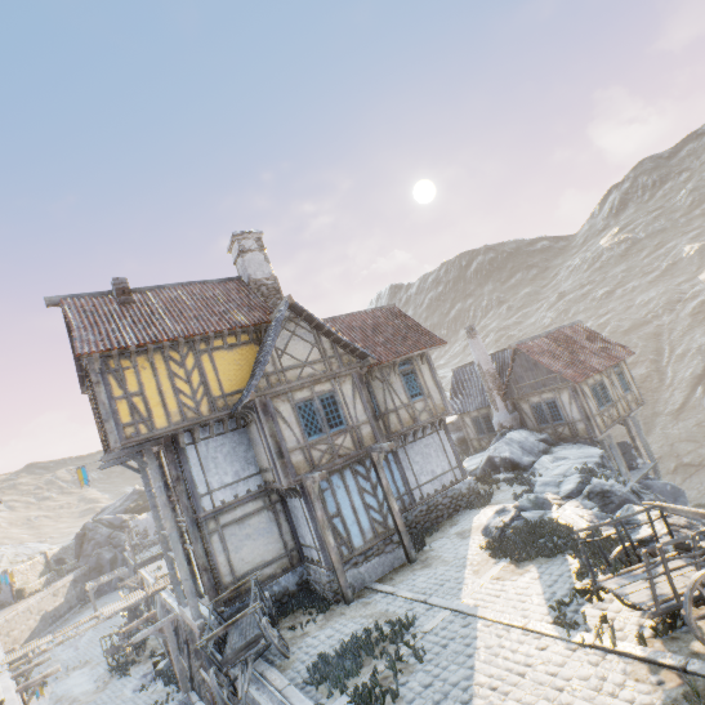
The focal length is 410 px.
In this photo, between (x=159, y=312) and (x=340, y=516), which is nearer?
(x=340, y=516)

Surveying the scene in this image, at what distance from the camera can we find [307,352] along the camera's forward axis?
14873mm

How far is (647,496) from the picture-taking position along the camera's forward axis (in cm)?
1452

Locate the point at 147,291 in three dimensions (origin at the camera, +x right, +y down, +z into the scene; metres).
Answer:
(-8.17, -2.37, 16.44)

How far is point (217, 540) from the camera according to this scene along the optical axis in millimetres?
13638

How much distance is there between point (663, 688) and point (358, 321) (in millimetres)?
15693

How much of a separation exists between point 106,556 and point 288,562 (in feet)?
141

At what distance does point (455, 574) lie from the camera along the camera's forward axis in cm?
1197

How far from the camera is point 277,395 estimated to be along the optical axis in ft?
45.3

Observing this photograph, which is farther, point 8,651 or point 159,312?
point 8,651

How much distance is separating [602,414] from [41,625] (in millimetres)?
48207

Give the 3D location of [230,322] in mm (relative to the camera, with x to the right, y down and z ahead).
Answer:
(-4620, -1080, 15507)

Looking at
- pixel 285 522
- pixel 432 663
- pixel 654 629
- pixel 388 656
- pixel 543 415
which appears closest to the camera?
pixel 654 629

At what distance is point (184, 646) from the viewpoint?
18.0m

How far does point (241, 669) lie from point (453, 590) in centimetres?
583

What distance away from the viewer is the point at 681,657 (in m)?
6.35

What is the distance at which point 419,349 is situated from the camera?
18202 mm

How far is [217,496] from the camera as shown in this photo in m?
14.1

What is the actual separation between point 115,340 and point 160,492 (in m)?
5.18

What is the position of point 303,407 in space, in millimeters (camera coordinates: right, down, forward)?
(-1704, 1936, 14143)

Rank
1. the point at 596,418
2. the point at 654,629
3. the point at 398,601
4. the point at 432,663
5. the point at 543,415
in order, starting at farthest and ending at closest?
the point at 543,415 > the point at 596,418 > the point at 398,601 > the point at 432,663 > the point at 654,629

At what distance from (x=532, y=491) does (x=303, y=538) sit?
8791mm

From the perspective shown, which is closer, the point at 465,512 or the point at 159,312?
the point at 159,312
